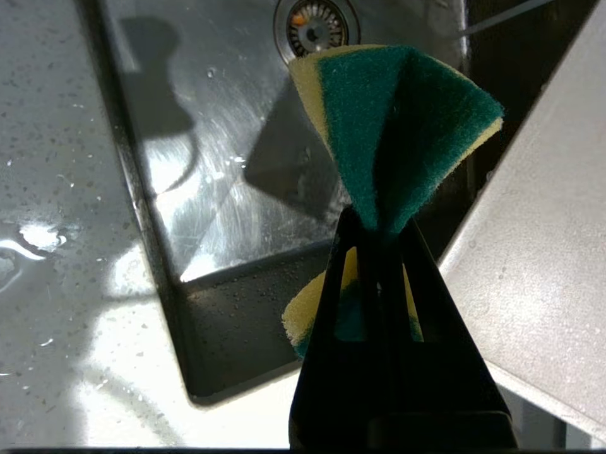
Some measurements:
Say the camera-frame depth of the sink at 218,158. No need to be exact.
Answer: The camera is separated from the sink at 218,158 by 486 mm.
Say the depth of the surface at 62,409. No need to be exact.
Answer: The camera is separated from the surface at 62,409 by 258 mm.
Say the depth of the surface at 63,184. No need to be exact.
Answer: The camera is separated from the surface at 63,184 by 239 mm.
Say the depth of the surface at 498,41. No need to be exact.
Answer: The camera is separated from the surface at 498,41 by 539 mm.
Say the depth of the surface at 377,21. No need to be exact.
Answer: The camera is separated from the surface at 377,21 by 539 mm.
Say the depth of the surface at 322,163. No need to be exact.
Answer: The camera is separated from the surface at 322,163 by 542 mm.
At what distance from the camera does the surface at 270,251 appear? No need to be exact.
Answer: The distance between the camera and the surface at 270,251 comes out to 530 mm.
